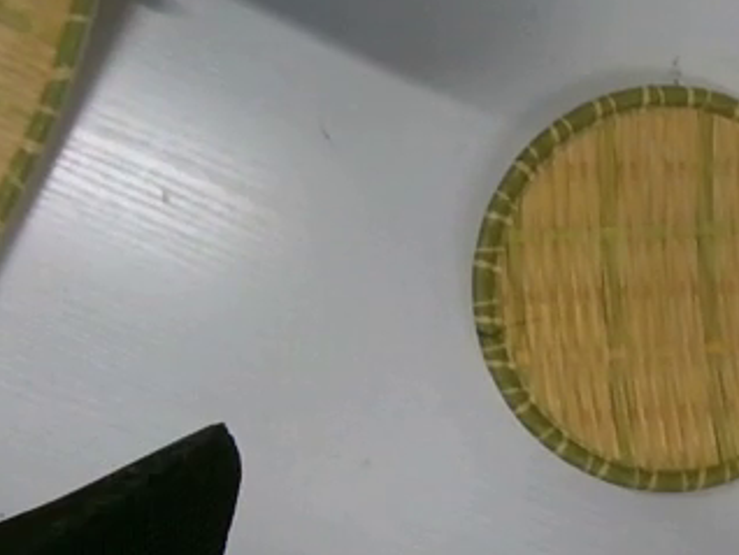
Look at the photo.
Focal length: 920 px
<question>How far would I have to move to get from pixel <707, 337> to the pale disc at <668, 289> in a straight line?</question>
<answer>about 3 cm</answer>
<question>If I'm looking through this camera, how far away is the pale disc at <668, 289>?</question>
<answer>about 39 cm</answer>
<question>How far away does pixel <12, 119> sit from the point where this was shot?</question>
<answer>about 40 cm</answer>
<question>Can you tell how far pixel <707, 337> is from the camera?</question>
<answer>about 39 cm</answer>
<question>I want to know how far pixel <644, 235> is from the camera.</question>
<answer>about 39 cm</answer>
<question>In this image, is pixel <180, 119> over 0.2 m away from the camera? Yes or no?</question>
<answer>yes</answer>
